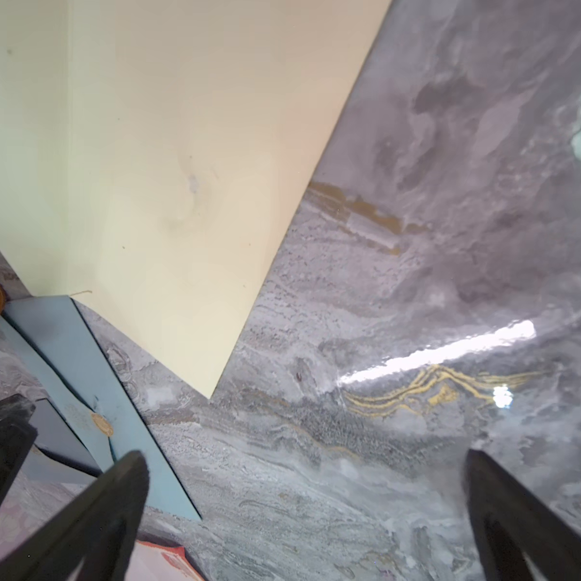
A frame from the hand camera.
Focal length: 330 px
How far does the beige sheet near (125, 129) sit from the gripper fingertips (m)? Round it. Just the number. 0.14
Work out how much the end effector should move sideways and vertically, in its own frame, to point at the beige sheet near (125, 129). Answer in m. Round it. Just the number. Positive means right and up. (-0.08, 0.08)
